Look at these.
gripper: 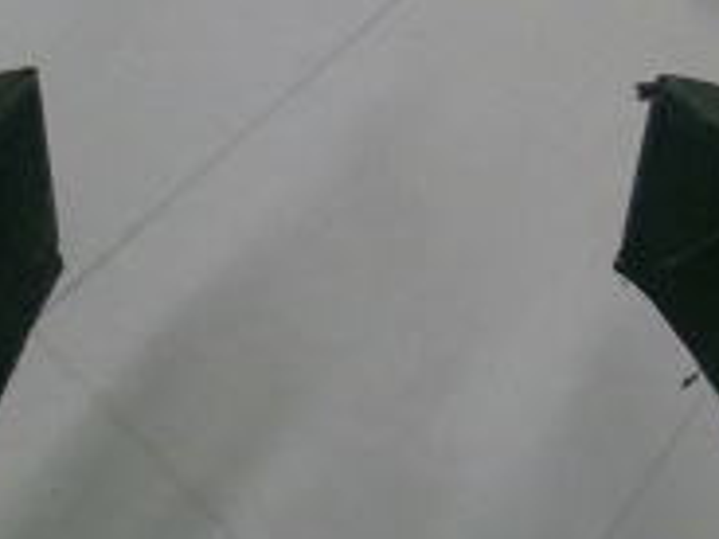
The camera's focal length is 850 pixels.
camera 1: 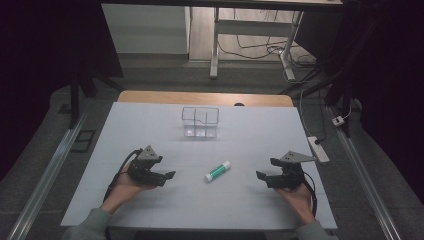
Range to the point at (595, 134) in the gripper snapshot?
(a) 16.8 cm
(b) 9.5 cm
a

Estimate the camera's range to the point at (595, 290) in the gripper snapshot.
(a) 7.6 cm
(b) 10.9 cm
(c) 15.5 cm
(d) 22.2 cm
c

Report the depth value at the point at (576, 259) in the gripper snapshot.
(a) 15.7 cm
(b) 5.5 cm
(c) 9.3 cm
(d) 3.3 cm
a

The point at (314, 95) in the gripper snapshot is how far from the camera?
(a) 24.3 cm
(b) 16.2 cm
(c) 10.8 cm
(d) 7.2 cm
b

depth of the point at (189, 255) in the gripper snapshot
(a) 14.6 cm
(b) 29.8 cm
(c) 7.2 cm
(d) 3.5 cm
a

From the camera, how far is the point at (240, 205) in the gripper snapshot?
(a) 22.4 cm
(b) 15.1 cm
b

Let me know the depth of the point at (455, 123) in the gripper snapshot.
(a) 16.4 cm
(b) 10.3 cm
a

